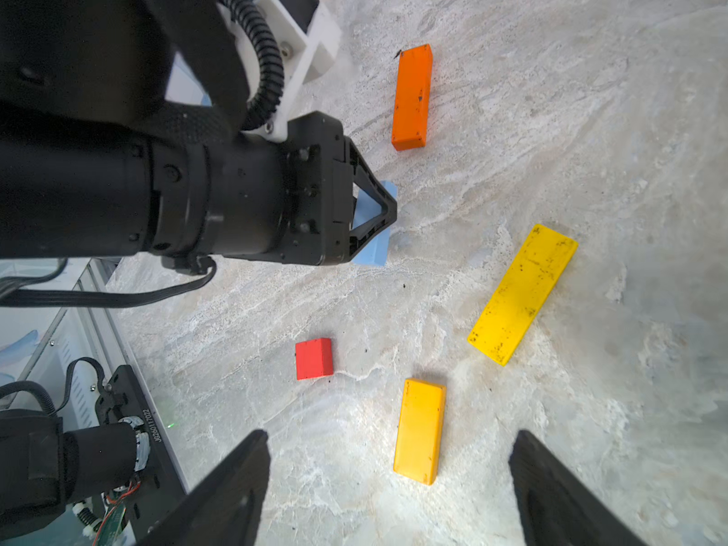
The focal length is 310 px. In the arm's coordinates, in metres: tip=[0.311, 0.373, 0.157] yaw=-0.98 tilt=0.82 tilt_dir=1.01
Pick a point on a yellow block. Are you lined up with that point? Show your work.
Yellow block: at (523, 292)
Going straight down, the gripper lands at: (472, 400)
Offset right in the picture ~ 0.040 m
Offset up in the picture ~ 0.067 m
Picture right, in the arm's axes = (cos(yaw), sin(yaw)) = (cos(-0.98), sin(-0.98)) = (0.557, -0.830)
Picture up, in the arm's axes = (-sin(yaw), cos(yaw)) = (0.830, 0.557)
Move = offset right * picture right + offset up * picture up = 0.040 * (0.557, -0.830) + 0.067 * (0.830, 0.557) = (0.078, 0.004) m
New position = tip + move = (0.311, 0.373) + (0.078, 0.004) = (0.389, 0.377) m
Length of the move = sqrt(0.078**2 + 0.004**2) = 0.078 m
Lined up (within 0.02 m)? 0.078 >= 0.02, so no
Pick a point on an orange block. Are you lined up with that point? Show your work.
Orange block: at (412, 96)
Going straight down, the gripper lands at: (472, 400)
Offset right in the picture ~ -0.035 m
Offset up in the picture ~ 0.238 m
Picture right, in the arm's axes = (cos(yaw), sin(yaw)) = (cos(-0.98), sin(-0.98)) = (0.557, -0.830)
Picture up, in the arm's axes = (-sin(yaw), cos(yaw)) = (0.830, 0.557)
Move = offset right * picture right + offset up * picture up = -0.035 * (0.557, -0.830) + 0.238 * (0.830, 0.557) = (0.178, 0.162) m
New position = tip + move = (0.311, 0.373) + (0.178, 0.162) = (0.489, 0.535) m
Length of the move = sqrt(0.178**2 + 0.162**2) = 0.241 m
Lined up (within 0.02 m)? 0.241 >= 0.02, so no
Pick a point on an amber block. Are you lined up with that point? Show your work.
Amber block: at (419, 432)
Going straight down, the gripper lands at: (472, 400)
Offset right in the picture ~ -0.035 m
Offset up in the picture ~ -0.020 m
Picture right, in the arm's axes = (cos(yaw), sin(yaw)) = (cos(-0.98), sin(-0.98)) = (0.557, -0.830)
Picture up, in the arm's axes = (-sin(yaw), cos(yaw)) = (0.830, 0.557)
Move = offset right * picture right + offset up * picture up = -0.035 * (0.557, -0.830) + (-0.020) * (0.830, 0.557) = (-0.036, 0.018) m
New position = tip + move = (0.311, 0.373) + (-0.036, 0.018) = (0.275, 0.391) m
Length of the move = sqrt((-0.036)**2 + 0.018**2) = 0.040 m
Lined up (within 0.02 m)? 0.040 >= 0.02, so no
